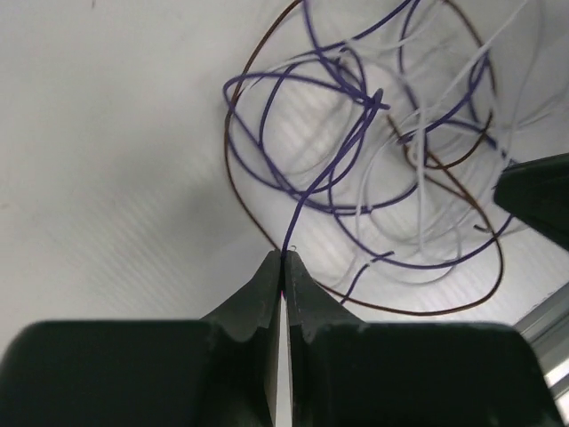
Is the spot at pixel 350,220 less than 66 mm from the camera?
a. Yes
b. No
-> b. No
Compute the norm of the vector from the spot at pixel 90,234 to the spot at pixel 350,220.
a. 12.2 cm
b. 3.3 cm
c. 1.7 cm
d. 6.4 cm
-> a. 12.2 cm
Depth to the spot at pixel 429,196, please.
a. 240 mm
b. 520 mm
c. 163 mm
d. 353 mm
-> c. 163 mm
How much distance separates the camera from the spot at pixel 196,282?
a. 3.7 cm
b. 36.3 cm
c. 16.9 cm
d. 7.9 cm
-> c. 16.9 cm
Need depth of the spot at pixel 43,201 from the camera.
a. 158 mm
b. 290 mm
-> a. 158 mm
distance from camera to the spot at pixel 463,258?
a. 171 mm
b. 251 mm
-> a. 171 mm
